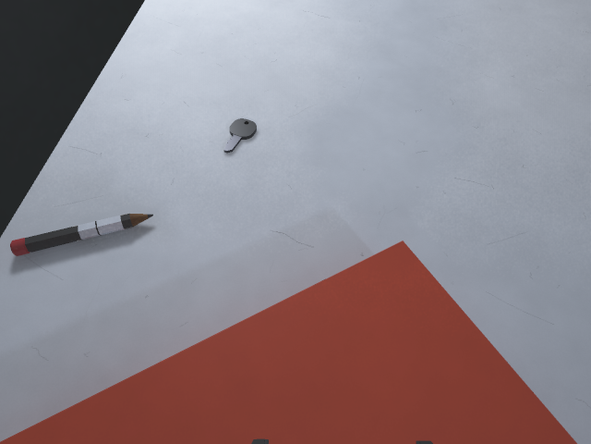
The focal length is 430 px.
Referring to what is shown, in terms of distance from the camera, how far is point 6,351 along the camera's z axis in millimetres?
237

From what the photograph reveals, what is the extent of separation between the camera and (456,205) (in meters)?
0.31

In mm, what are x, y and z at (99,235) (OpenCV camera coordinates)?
(-129, 9, 283)

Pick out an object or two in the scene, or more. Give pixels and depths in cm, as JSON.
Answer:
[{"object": "key", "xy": [240, 132], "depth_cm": 34.4}, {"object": "pencil", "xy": [76, 233], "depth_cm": 27.4}]

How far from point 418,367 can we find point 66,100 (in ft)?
2.98

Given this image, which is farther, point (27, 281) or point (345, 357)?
point (27, 281)

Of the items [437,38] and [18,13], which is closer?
[437,38]

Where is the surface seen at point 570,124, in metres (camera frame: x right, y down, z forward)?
(0.236, -0.084, 0.368)

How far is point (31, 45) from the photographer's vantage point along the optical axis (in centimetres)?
75.3

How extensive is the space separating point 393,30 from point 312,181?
0.768 feet

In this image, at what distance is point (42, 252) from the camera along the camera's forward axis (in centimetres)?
27.5

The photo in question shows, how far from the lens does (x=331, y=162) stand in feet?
1.09

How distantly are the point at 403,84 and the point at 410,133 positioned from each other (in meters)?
0.07

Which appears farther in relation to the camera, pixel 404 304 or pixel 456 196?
pixel 456 196

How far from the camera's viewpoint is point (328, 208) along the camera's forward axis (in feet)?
1.00

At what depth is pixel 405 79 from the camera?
1.315 feet

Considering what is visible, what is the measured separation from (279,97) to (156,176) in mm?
131

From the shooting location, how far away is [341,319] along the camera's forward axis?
8.46 inches
